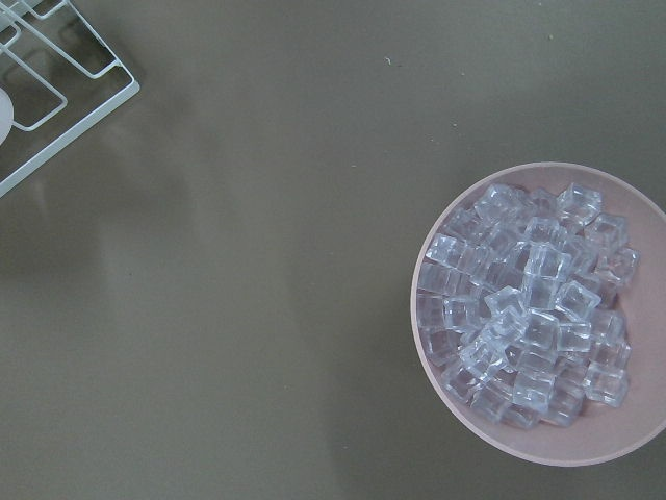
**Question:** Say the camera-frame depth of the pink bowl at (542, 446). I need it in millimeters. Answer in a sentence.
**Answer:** The picture puts the pink bowl at (542, 446) at a depth of 330 mm.

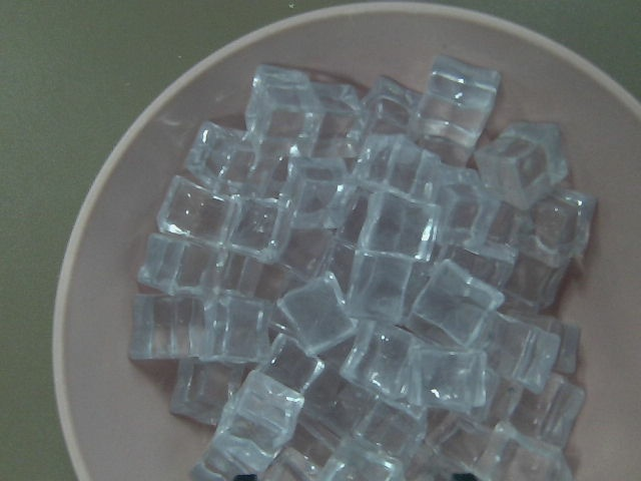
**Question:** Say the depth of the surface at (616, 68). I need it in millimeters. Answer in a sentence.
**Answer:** The picture puts the surface at (616, 68) at a depth of 235 mm.

